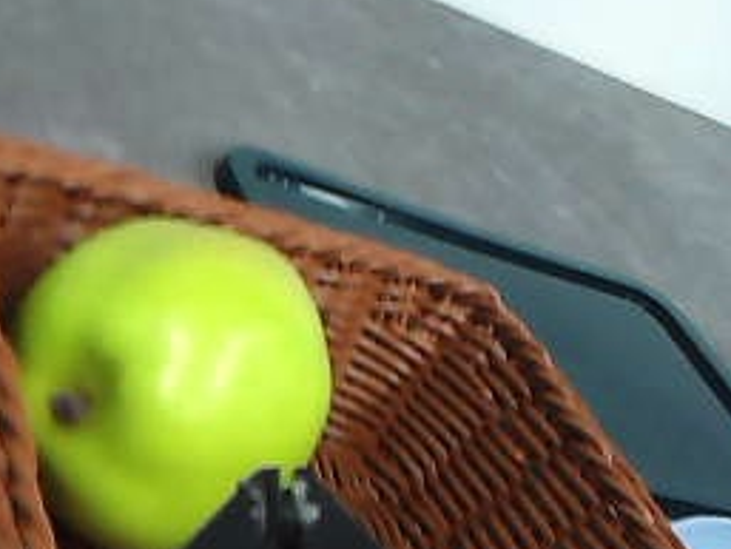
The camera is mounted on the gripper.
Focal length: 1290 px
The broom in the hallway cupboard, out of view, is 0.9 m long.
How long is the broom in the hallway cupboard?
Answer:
The broom is 0.9 m long.
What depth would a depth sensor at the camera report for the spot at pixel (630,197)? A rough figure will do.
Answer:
Roughly 795 mm from the viewpoint.
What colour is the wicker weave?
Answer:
Reddish brown
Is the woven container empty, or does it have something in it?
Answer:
It has something in it
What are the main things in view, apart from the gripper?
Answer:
A green apple, a wicker basket and a dark tray-like object
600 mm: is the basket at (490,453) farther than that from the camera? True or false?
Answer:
False
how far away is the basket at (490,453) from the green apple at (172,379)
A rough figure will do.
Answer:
The distance is about 142 mm.
